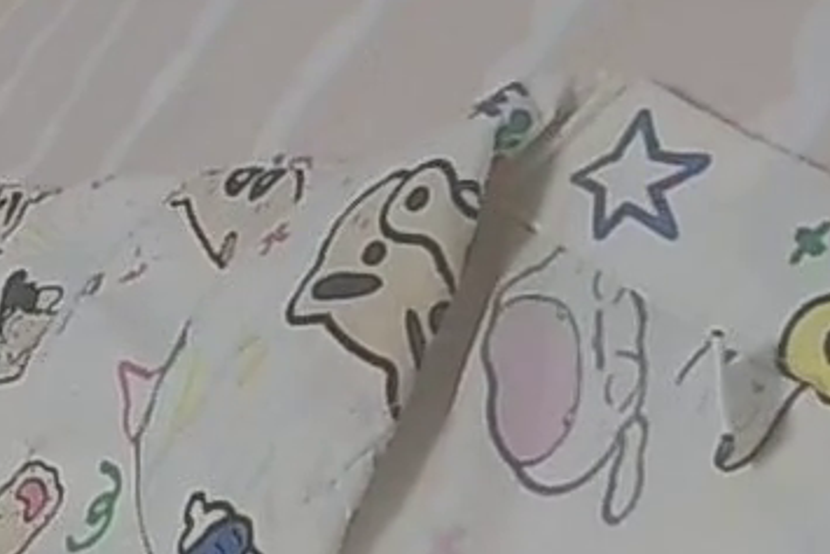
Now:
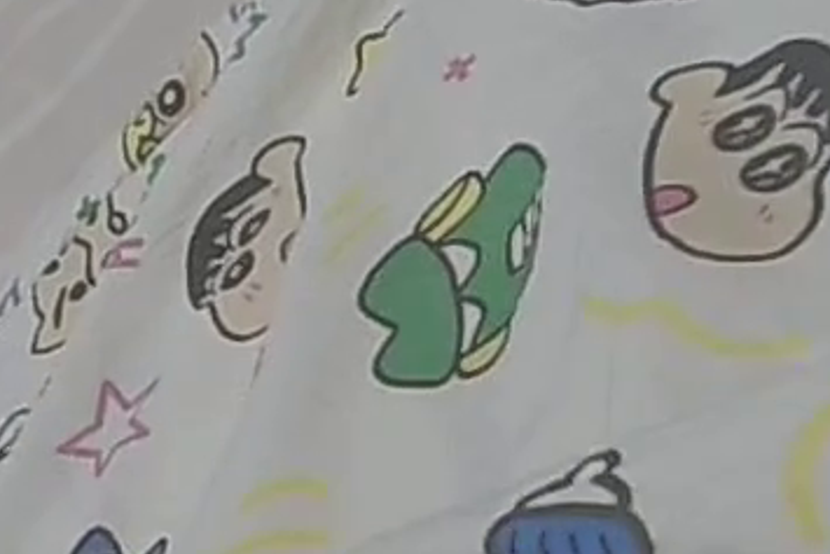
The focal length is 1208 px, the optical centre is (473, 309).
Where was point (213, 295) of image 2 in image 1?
out of view
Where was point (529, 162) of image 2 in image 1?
out of view
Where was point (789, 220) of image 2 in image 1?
out of view
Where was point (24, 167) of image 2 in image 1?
out of view
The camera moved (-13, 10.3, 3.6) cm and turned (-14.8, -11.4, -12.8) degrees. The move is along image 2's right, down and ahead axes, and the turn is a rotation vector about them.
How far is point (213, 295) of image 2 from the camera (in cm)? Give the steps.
In image 1: out of view, so can't triangulate
Estimated depth ≈ 27.6 cm
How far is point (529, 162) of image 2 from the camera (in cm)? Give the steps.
In image 1: out of view, so can't triangulate
Estimated depth ≈ 22.5 cm
